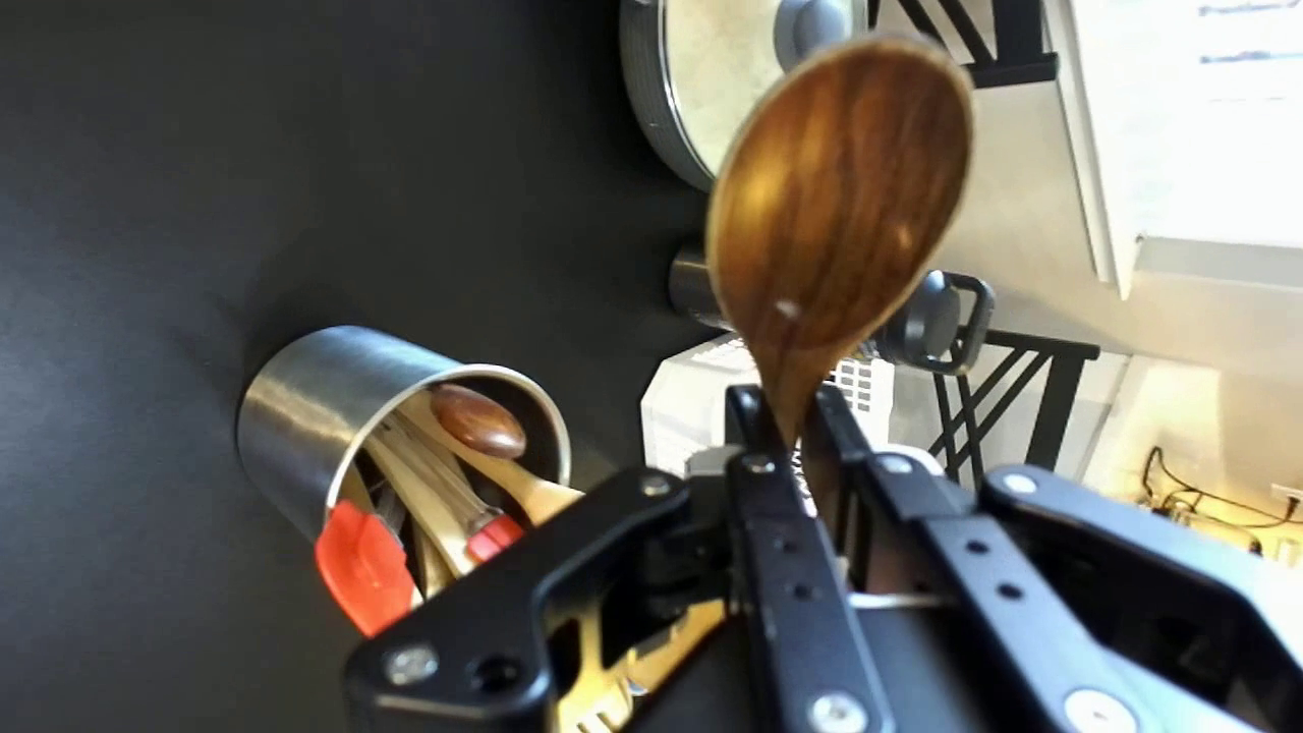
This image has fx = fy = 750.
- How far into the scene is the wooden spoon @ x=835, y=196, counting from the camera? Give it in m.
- 0.136 m
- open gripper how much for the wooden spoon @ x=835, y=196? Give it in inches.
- 2.4 in
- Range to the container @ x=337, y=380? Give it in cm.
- 40.7 cm
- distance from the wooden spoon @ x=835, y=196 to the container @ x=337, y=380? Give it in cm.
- 34.3 cm
